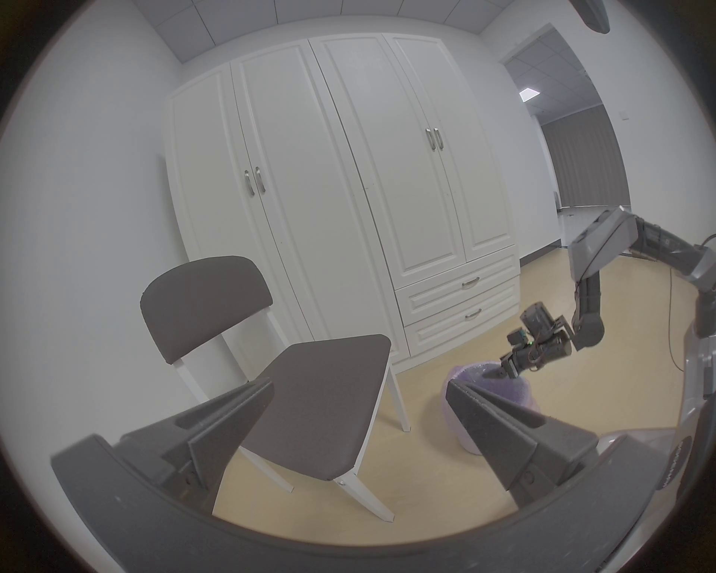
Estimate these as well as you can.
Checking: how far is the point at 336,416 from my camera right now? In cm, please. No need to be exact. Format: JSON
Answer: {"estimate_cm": 30}
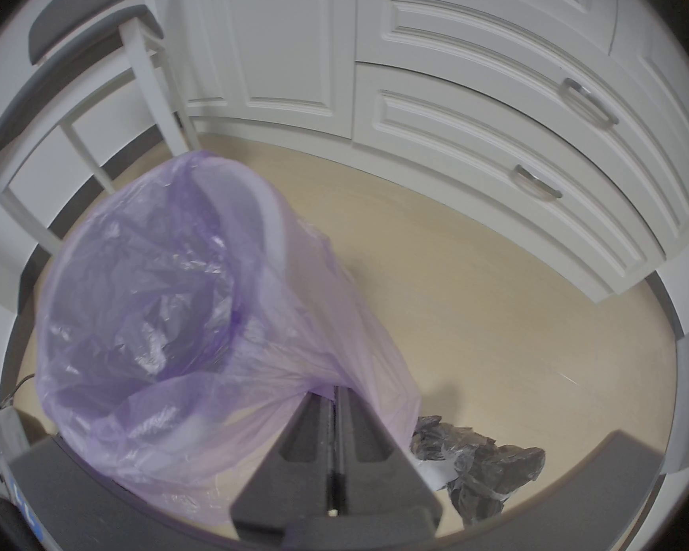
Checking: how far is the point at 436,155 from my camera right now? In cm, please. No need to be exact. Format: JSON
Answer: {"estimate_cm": 37}
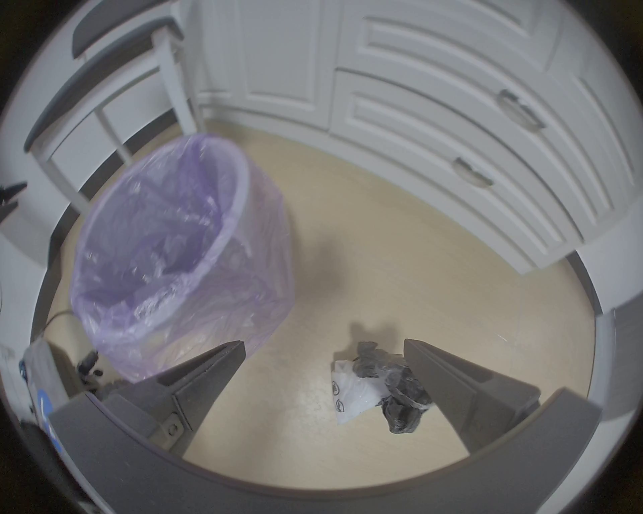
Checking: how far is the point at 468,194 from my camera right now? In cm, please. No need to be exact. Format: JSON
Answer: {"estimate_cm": 35}
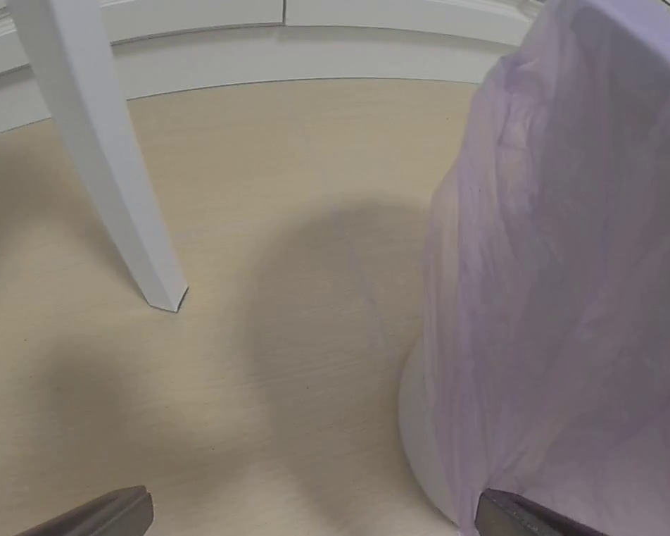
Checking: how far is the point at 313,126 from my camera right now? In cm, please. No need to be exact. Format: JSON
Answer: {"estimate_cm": 43}
